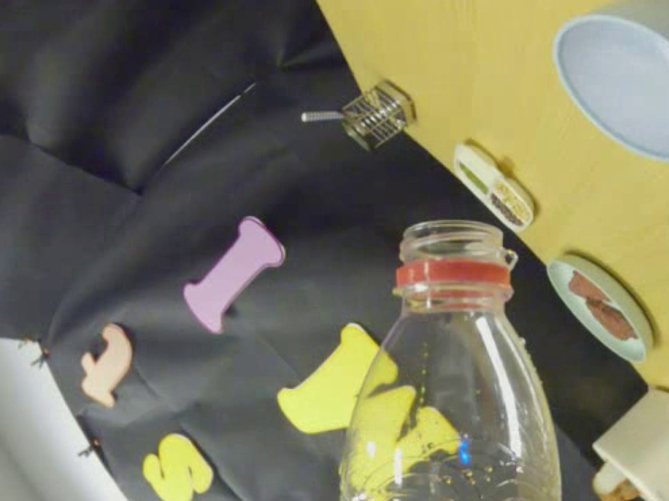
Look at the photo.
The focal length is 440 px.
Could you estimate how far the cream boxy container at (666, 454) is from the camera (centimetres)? 37.1 cm
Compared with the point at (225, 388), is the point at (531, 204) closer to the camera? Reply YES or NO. YES
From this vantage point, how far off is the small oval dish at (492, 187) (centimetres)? 59.1 cm
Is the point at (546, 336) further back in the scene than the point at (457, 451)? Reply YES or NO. YES
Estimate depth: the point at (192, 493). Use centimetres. 102.7 cm
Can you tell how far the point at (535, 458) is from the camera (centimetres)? 8.3 cm
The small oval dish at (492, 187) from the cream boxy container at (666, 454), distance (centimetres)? 47.7 cm
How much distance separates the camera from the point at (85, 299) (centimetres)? 129.6 cm
